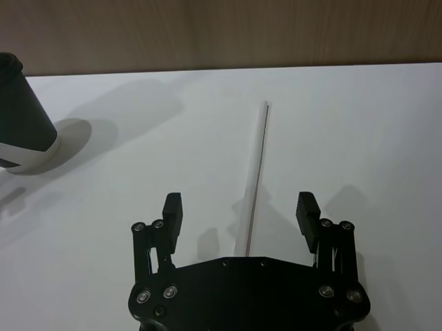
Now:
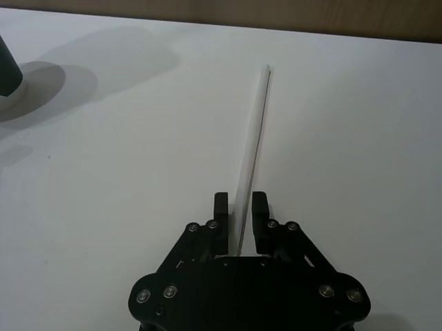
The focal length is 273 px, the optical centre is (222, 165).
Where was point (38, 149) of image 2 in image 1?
[70, 195]
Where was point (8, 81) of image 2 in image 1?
[45, 138]
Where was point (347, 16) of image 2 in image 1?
[334, 49]
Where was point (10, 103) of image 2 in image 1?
[47, 157]
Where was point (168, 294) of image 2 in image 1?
on the gripper
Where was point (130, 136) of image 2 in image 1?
[147, 176]
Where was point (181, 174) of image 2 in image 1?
[193, 206]
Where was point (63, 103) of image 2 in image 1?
[90, 153]
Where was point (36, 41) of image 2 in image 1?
[66, 101]
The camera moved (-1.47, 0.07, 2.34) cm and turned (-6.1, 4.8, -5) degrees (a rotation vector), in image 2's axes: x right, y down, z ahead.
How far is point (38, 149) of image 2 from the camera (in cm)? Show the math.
Match in image 1: (70, 195)
Lens distortion: small
Corrected for the turn = (70, 195) rotated by (6.1, -4.8, 5) degrees = (38, 152)
Shift in y = 152 - 149 = 3 px, too small to triangulate
Depth by eye ≈ 21.7 cm
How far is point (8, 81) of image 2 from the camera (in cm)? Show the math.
Match in image 1: (45, 138)
Lens distortion: small
Corrected for the turn = (45, 138) rotated by (6.1, -4.8, 5) degrees = (11, 88)
Shift in y = 88 - 81 = 7 px, too small to triangulate
Depth by eye ≈ 24.0 cm
